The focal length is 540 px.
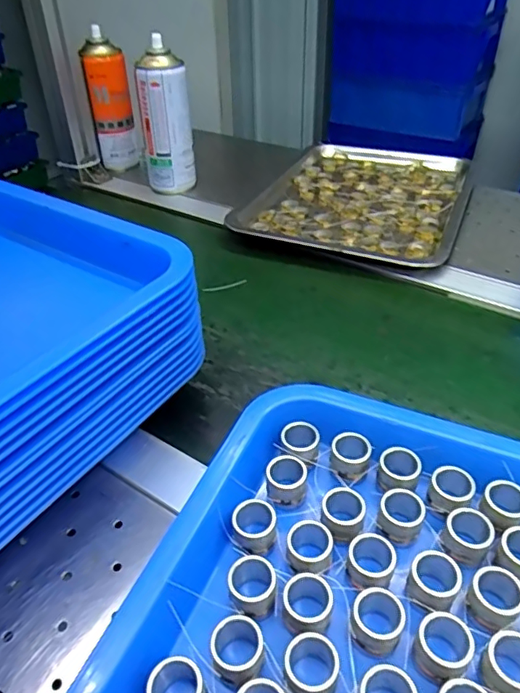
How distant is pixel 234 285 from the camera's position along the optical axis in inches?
21.92

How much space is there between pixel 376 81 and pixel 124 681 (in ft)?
5.615

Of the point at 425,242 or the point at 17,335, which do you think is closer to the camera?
the point at 425,242

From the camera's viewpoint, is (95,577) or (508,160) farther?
(508,160)

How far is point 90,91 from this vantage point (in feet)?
2.335

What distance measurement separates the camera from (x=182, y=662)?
9.90 inches

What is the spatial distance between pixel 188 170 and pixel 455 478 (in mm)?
540

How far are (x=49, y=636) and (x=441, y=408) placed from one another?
299mm

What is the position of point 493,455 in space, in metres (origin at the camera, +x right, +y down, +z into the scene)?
(0.142, 0.067, 0.328)

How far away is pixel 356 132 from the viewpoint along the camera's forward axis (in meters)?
1.681

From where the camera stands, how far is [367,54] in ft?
5.228

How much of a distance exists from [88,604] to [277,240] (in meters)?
0.410

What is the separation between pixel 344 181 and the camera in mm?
730

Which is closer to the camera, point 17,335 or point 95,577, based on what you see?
point 95,577

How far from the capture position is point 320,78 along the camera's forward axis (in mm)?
1808

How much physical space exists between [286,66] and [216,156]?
59.5cm

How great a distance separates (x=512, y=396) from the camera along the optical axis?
0.416 meters

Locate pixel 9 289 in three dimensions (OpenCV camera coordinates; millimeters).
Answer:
(-276, -63, 592)

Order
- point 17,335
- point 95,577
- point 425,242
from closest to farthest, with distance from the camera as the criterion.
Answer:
point 95,577
point 425,242
point 17,335

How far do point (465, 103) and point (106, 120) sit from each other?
124.4 cm

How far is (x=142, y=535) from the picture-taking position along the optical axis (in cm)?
32.8

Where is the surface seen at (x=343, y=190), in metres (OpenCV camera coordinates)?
(0.110, -0.203, 0.702)

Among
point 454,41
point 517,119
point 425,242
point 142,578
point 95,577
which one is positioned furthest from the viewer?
point 517,119
